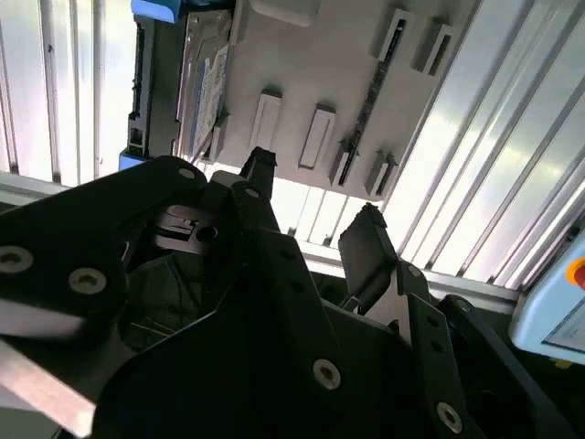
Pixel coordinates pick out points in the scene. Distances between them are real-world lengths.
1. What is the distance between the point at (449, 230) and the point at (99, 340), measured point to point?
approx. 0.373 metres
2. distance from camera to the point at (478, 132)?
approx. 0.324 metres
3. Is the point at (178, 340) at a shallower depth than the point at (558, 208)?
yes
4. quick q: the point at (337, 165) under 0.45 metres from the cam?
yes
5. Along the viewing direction, how far away is the point at (449, 230)?
approx. 0.378 metres
6. When you look at this photo, can you tell me which of the two, the point at (99, 340) or the point at (295, 206), is positioned farther away from the camera that took it?
the point at (295, 206)
